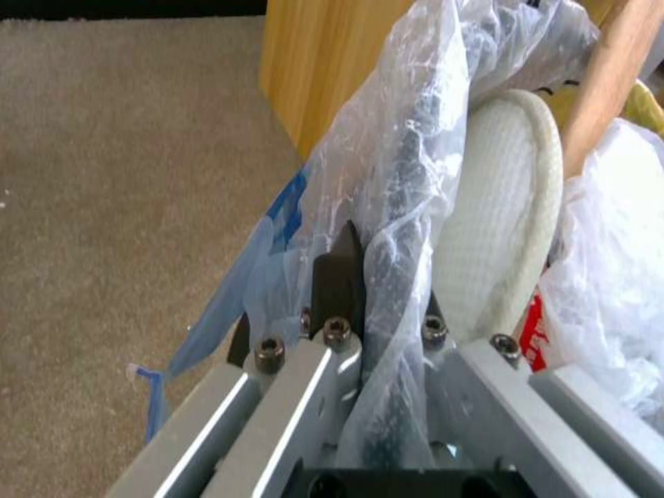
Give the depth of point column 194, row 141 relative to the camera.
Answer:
About 0.641 metres from the camera.
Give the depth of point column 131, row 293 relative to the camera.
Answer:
About 0.465 metres from the camera.
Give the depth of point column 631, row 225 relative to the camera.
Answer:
About 0.145 metres from the camera.
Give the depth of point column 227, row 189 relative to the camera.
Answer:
About 0.608 metres from the camera.
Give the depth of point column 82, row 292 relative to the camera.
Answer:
About 0.445 metres from the camera.
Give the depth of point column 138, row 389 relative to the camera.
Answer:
About 0.410 metres from the camera.
